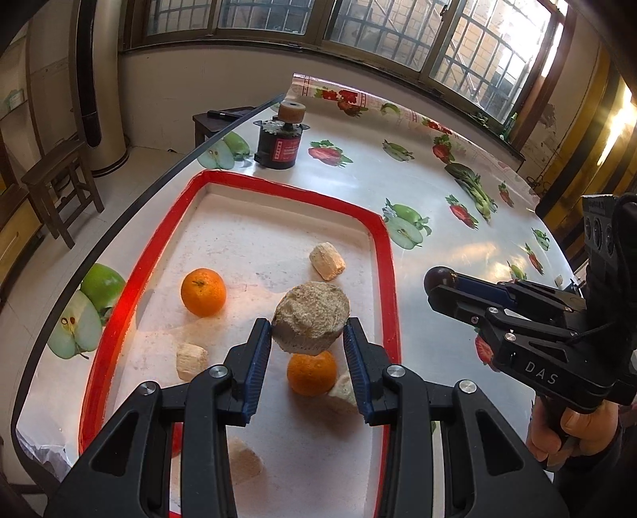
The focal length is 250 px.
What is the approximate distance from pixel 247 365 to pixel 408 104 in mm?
1396

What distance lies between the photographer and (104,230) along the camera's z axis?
3.351 ft

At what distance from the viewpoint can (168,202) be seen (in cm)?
21.1

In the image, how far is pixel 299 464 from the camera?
4.92 inches

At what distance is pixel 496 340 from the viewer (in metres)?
0.098

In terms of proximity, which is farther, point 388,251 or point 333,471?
point 388,251

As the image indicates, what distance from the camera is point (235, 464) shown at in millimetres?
115

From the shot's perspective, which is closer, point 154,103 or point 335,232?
point 335,232

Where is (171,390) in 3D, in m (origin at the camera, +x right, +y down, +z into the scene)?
(-0.048, 0.047, 0.070)

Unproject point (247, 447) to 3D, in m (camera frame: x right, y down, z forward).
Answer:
(-0.039, 0.123, 0.125)

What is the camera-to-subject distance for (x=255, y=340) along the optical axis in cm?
9.9

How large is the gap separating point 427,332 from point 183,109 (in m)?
1.765

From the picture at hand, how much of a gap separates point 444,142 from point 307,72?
914mm

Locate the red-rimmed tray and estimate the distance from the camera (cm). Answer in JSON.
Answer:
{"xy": [386, 255], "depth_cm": 23.0}

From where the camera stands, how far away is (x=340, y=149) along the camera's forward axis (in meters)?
0.401

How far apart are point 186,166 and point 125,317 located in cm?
18.3

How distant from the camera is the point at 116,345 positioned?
0.412 feet

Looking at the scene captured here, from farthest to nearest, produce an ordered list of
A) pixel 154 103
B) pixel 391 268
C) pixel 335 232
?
pixel 154 103 → pixel 335 232 → pixel 391 268
